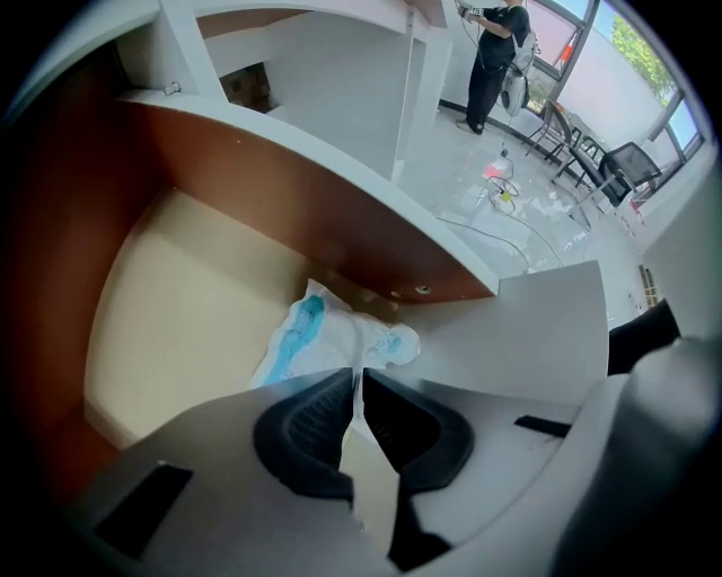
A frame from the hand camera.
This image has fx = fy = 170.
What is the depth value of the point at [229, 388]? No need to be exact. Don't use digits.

Twelve centimetres.

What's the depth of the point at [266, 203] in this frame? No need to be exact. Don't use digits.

Ten centimetres.

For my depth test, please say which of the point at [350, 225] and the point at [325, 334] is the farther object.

The point at [325, 334].

